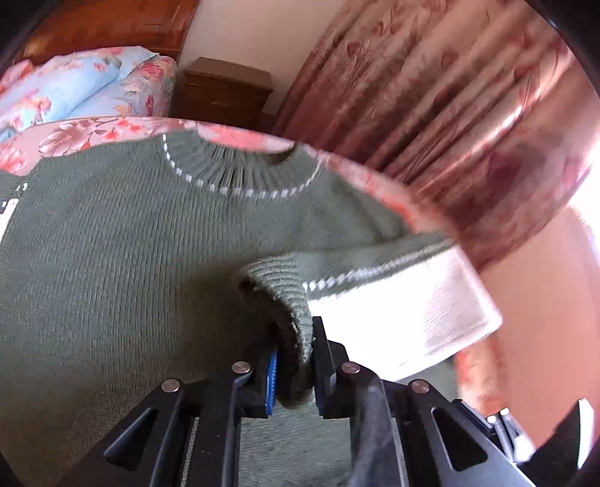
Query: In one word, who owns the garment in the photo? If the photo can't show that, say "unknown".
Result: Unknown
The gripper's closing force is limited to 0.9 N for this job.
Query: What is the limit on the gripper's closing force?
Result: The closing force is limited to 0.9 N.
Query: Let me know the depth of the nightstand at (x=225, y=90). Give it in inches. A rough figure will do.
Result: approximately 35 inches
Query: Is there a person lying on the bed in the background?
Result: No, nobody can be seen on the bed.
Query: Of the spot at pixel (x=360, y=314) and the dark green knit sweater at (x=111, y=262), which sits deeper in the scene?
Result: the spot at pixel (x=360, y=314)
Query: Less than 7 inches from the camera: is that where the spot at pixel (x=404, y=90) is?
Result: nope
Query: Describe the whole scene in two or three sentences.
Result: A black gripper is holding the end of a sleeve on a dark green knit sweater spread out on a floral surface. The sleeve is folded across the front of the sweater and has a white section. Behind it are a bed with floral bedding, a wooden nightstand and reddish patterned curtains.
